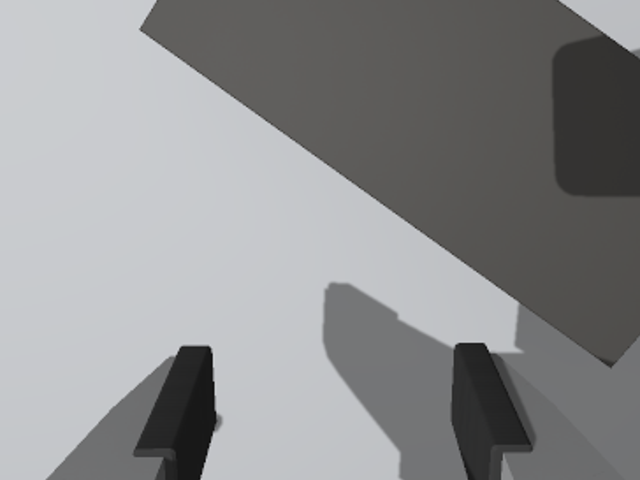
the block near (456,88) range from camera:
133 millimetres
camera range to the surface at (341,155):
140 millimetres
the surface at (92,11) range from camera:
188 millimetres
more remote of the surface at (603,97) and the surface at (109,125):
the surface at (109,125)
